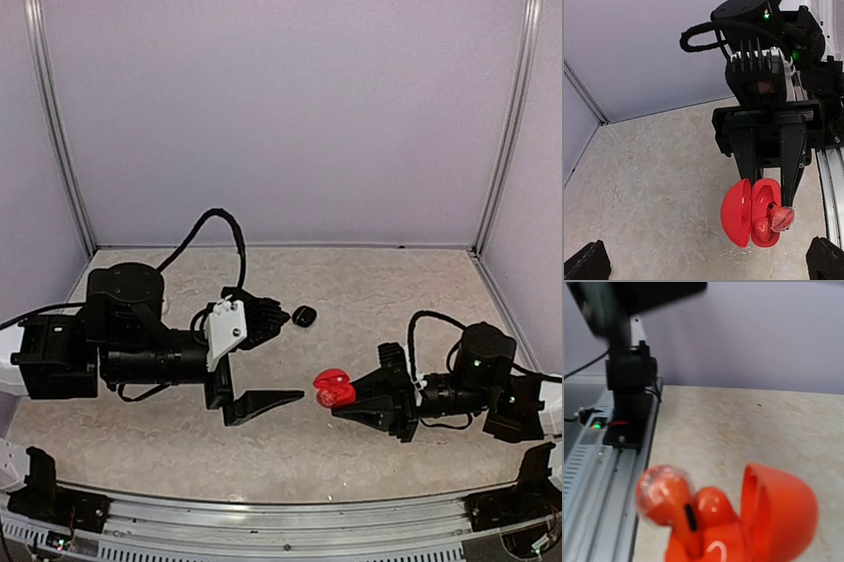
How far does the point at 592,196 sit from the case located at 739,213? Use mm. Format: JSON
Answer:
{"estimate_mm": 563}
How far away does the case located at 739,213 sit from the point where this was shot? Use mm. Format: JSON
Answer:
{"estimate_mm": 148}
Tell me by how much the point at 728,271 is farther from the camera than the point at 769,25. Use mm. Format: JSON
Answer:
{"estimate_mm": 139}
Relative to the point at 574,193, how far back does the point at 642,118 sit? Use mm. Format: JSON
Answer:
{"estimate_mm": 143}
